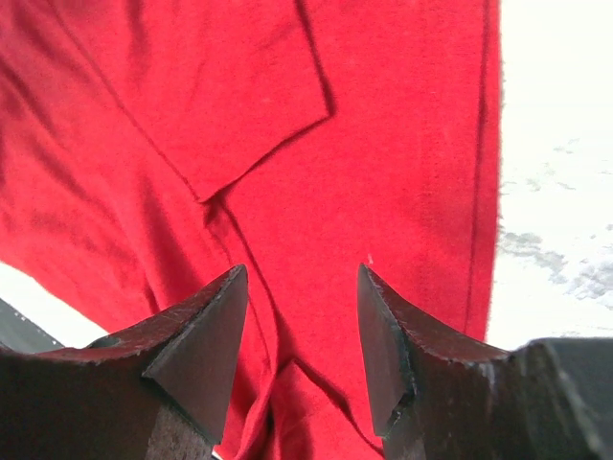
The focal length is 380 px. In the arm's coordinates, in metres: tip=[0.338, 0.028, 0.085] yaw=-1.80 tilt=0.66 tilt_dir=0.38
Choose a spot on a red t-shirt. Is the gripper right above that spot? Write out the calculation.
Red t-shirt: at (186, 139)
Going straight down, the gripper lands at: (357, 222)
Error right in the picture ~ -0.112 m
Error up in the picture ~ 0.042 m
Picture right, in the arm's axes = (cos(yaw), sin(yaw)) = (cos(-1.80), sin(-1.80)) = (-0.227, -0.974)
Picture up, in the arm's axes = (-sin(yaw), cos(yaw)) = (0.974, -0.227)
Move = error right * picture right + error up * picture up = -0.112 * (-0.227, -0.974) + 0.042 * (0.974, -0.227) = (0.066, 0.100) m
New position = tip + move = (0.338, 0.028) + (0.066, 0.100) = (0.404, 0.128) m
Length of the move = sqrt(0.066**2 + 0.100**2) = 0.120 m
Lined up (within 0.02 m)? 0.120 >= 0.02, so no
